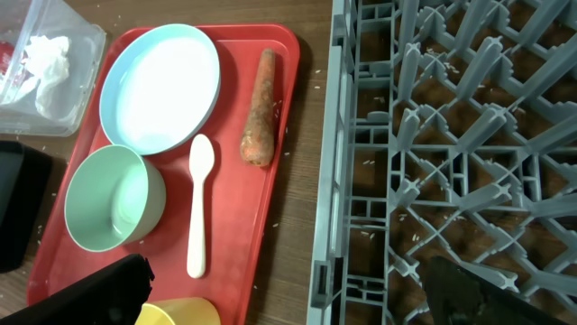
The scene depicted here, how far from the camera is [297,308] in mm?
280

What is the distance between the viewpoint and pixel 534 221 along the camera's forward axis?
243 millimetres

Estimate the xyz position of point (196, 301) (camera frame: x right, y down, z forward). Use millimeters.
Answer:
(-88, 140, 290)

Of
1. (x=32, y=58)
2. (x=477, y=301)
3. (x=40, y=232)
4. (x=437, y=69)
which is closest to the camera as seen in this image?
(x=477, y=301)

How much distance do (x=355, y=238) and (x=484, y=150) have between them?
0.455 feet

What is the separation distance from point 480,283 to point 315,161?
9.53 inches

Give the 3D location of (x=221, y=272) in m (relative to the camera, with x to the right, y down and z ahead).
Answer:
(-0.068, 0.117, 0.308)

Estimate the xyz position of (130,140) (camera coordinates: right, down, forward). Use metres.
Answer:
(-0.205, -0.028, 0.384)

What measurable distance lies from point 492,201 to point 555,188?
96 millimetres

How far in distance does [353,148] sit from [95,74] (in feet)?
1.314

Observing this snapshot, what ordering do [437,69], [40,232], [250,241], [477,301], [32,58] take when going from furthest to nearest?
[40,232], [32,58], [250,241], [437,69], [477,301]

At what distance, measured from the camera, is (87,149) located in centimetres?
40.9

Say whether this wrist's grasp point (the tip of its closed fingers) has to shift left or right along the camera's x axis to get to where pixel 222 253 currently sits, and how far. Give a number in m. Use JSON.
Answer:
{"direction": "left", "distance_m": 0.068}

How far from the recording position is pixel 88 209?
35.3 cm

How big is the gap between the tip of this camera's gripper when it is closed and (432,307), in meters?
0.047

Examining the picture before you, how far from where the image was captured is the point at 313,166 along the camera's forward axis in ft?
1.018

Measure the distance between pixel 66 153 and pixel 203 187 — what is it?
0.247 m

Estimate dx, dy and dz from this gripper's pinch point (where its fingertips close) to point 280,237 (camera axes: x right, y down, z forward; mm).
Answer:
(-5, 44, 207)

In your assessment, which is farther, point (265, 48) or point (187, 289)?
point (265, 48)

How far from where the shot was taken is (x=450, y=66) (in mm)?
289

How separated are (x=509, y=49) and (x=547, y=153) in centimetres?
10.1

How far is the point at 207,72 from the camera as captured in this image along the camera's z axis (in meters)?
0.374

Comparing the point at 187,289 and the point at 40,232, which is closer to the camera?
the point at 187,289

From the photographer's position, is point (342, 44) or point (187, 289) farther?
point (187, 289)

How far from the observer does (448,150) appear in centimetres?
26.2

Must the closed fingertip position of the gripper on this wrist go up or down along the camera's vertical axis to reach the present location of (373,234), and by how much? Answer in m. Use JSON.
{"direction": "down", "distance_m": 0.033}

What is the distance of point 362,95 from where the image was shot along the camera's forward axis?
1.010 feet
